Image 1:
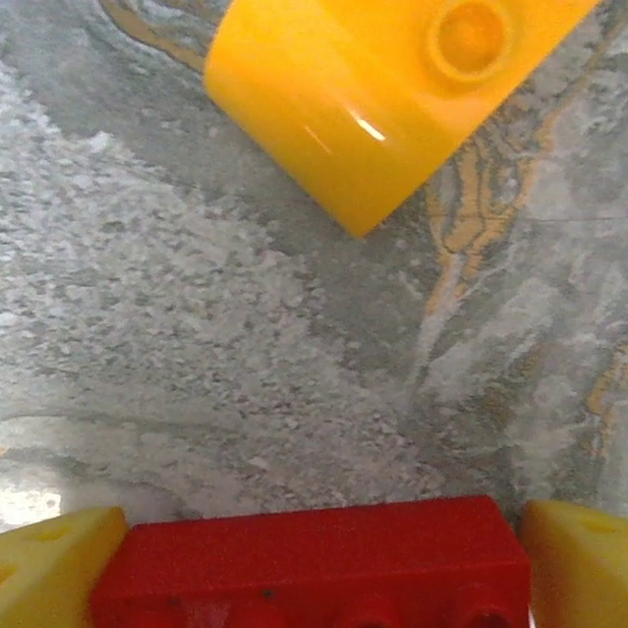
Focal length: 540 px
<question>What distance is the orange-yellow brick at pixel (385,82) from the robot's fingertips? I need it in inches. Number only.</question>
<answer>2.8</answer>
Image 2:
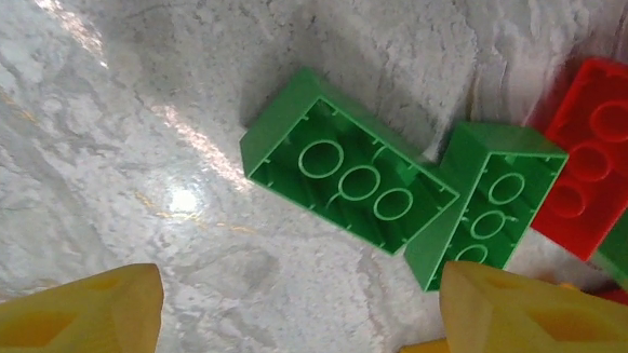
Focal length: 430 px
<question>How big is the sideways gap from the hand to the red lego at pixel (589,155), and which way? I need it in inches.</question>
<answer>right by 3.9</answer>
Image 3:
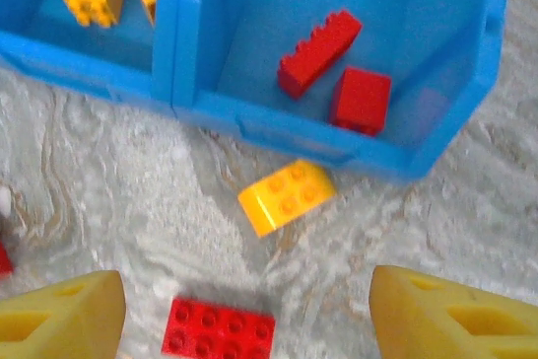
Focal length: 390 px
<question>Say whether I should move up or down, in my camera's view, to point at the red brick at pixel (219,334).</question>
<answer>down</answer>
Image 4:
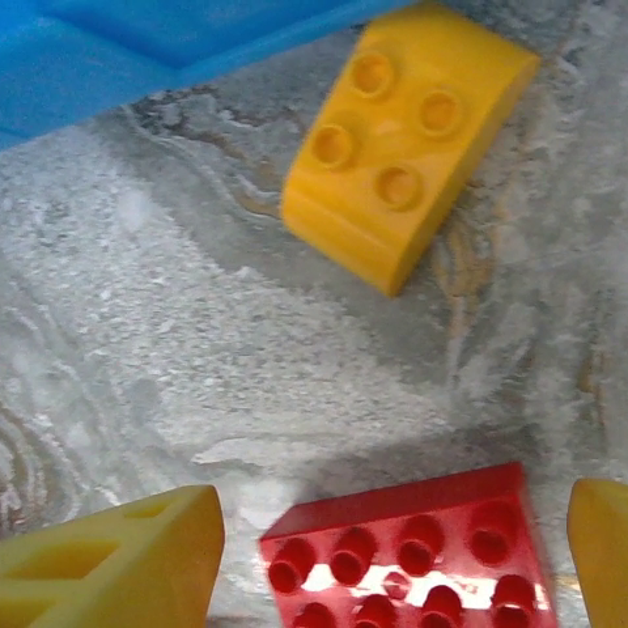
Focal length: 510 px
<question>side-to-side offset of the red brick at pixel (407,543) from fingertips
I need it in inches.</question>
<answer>right by 0.1</answer>
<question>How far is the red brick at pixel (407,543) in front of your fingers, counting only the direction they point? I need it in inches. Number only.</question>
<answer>0.4</answer>
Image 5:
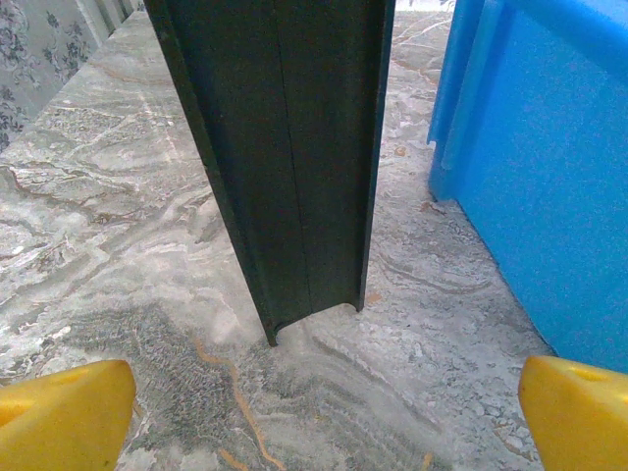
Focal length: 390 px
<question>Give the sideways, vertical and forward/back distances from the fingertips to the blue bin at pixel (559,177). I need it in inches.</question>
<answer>right by 3.0, up by 1.4 and forward by 2.1</answer>
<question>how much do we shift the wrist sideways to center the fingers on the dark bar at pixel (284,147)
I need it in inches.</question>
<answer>left by 0.4</answer>
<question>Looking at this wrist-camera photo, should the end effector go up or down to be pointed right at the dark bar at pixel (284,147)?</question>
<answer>up</answer>
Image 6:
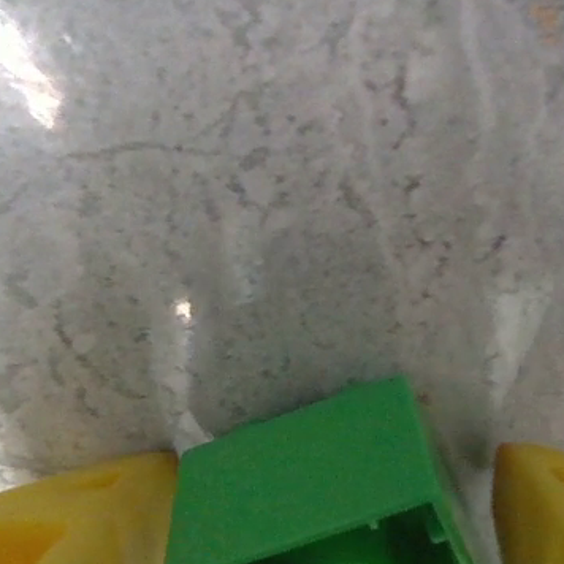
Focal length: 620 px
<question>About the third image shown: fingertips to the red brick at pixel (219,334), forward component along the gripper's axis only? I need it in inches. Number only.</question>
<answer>3.4</answer>
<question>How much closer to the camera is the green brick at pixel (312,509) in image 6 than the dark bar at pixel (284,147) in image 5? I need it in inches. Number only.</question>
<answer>0.8</answer>
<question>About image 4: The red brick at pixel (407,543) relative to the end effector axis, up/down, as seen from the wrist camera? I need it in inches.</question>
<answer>down by 0.9</answer>
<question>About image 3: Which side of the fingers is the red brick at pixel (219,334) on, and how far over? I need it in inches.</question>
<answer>left by 0.6</answer>
